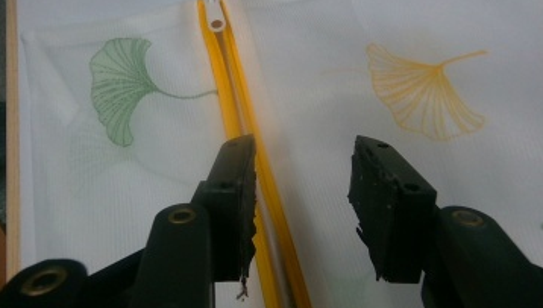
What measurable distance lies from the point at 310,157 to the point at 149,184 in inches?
2.82

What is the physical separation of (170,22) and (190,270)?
0.488 feet

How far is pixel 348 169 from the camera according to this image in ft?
0.477

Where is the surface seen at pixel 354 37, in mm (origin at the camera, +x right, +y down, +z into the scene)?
(42, -59, 167)

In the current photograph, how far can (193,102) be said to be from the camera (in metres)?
0.155

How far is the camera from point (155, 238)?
6.2 centimetres

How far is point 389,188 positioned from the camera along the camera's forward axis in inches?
2.98

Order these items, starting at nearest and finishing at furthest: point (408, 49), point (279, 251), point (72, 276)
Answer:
point (72, 276)
point (279, 251)
point (408, 49)

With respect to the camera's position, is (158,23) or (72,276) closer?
(72,276)

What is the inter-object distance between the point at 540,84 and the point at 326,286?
0.140m

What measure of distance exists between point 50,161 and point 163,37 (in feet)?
0.259

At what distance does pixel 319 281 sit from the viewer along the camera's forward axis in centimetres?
13.4

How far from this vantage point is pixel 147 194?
0.143m

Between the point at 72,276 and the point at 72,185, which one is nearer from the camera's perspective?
the point at 72,276

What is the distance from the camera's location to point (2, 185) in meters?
0.205

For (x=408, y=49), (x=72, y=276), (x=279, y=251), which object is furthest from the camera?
(x=408, y=49)

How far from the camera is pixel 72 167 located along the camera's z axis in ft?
0.482

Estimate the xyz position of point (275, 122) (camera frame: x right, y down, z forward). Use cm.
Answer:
(0.2, -1.5, 15.2)

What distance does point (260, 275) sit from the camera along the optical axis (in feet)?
0.404

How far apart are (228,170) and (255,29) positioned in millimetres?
110

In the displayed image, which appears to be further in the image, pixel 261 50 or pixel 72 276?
pixel 261 50

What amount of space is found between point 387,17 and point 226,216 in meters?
0.147

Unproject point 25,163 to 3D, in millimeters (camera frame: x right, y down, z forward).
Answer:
(-113, 4, 150)
